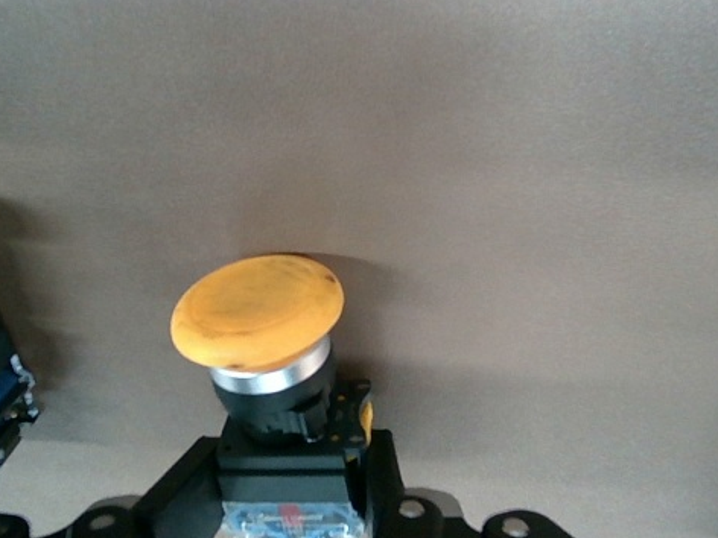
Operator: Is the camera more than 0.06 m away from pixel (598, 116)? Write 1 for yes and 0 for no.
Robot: 1
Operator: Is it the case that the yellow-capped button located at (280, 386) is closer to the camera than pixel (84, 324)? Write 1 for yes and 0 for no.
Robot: 1
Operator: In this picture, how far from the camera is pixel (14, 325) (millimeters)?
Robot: Depth: 162 mm.
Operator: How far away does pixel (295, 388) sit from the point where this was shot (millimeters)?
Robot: Approximately 131 mm.
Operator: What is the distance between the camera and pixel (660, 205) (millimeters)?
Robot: Pixel (660, 205) sits about 135 mm away.
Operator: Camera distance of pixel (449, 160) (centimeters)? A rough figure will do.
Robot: 13 cm or so.
